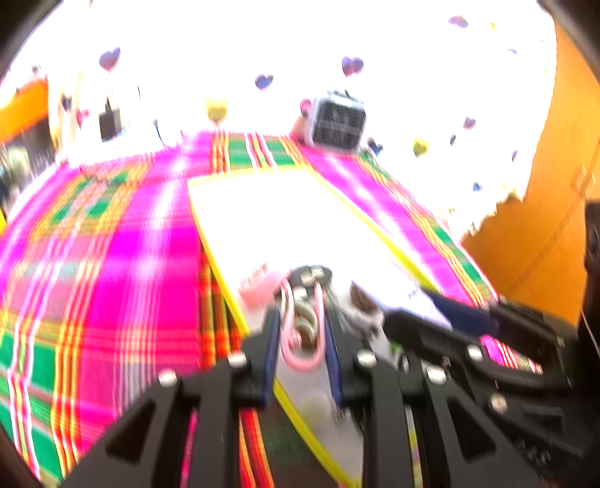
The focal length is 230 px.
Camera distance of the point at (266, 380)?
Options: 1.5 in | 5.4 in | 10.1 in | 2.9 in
2.9 in
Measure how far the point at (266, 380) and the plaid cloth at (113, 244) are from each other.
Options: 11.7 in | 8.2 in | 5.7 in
8.2 in
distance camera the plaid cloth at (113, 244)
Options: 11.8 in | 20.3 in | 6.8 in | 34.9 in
6.8 in
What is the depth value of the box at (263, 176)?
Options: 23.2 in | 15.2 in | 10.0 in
10.0 in
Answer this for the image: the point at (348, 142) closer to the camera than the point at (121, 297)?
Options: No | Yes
No
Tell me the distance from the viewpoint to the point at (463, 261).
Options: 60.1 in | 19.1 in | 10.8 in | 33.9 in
10.8 in
